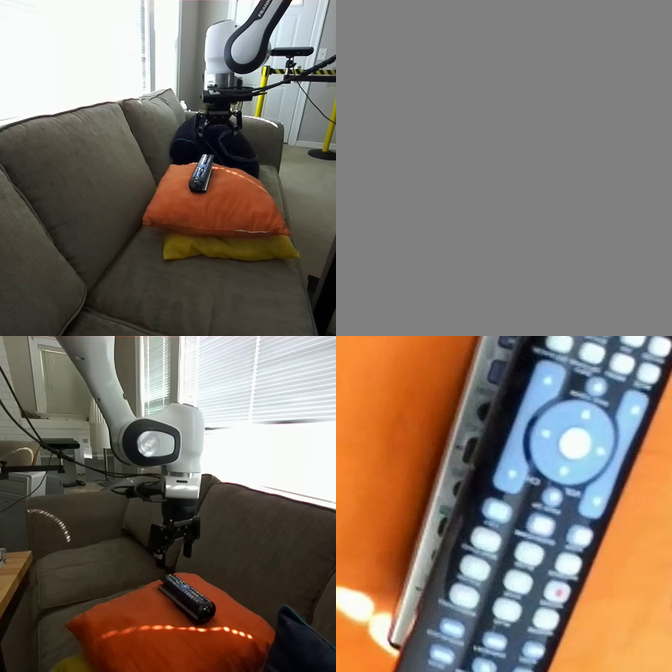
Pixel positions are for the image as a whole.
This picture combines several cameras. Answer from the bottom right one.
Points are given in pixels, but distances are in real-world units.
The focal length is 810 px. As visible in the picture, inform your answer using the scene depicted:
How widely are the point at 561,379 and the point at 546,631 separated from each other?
81 mm

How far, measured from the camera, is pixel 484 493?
0.254 metres

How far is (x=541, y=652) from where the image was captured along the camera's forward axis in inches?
10.83

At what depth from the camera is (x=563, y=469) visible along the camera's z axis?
0.834ft

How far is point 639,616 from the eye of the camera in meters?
0.326

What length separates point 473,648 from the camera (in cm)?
27.1

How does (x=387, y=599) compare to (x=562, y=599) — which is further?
(x=387, y=599)

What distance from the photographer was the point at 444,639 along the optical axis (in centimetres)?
26.9

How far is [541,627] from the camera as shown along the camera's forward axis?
10.67 inches

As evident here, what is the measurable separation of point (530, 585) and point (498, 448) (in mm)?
46

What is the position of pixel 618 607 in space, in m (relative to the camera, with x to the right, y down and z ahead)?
(0.040, 0.038, 0.323)

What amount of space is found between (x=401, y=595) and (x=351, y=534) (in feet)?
0.093

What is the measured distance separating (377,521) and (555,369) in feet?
0.287

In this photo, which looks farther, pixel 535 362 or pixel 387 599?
pixel 387 599

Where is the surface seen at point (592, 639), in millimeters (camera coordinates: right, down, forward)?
(32, 51, 327)

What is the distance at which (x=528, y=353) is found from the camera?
0.803 ft
